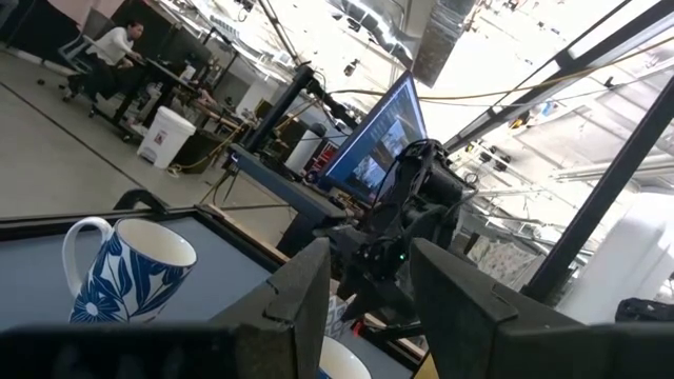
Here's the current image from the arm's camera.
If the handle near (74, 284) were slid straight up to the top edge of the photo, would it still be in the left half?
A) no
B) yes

B)

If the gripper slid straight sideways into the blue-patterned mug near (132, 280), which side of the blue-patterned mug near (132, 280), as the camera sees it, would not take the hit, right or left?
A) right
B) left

B)

